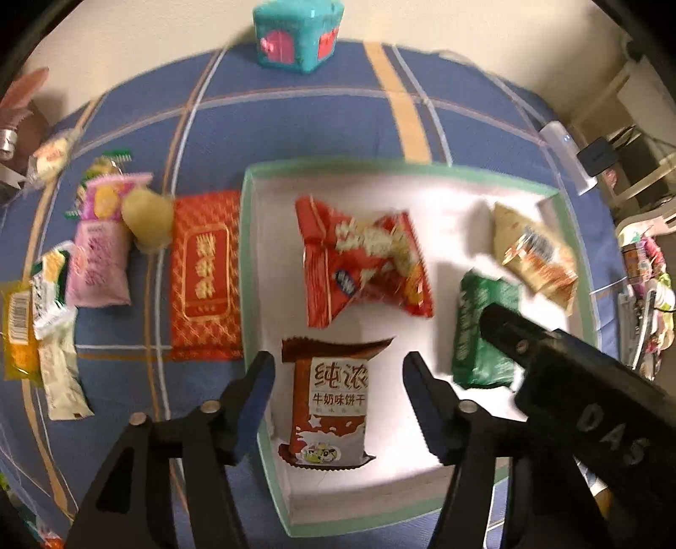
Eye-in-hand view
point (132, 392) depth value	13.2 centimetres
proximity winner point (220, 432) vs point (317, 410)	point (220, 432)
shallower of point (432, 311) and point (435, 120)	point (432, 311)
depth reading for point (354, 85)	20.5 centimetres
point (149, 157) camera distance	16.6 centimetres
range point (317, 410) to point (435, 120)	26.9 centimetres
